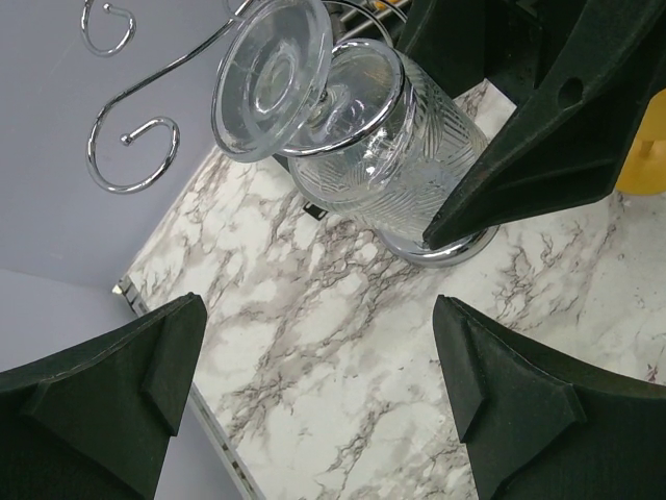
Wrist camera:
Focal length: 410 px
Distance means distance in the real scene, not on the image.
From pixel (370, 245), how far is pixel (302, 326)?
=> Approx. 13.1 centimetres
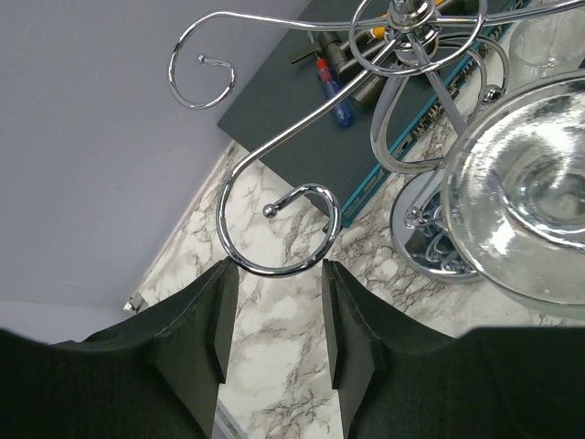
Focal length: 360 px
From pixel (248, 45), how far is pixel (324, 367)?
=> Approx. 49.8 centimetres
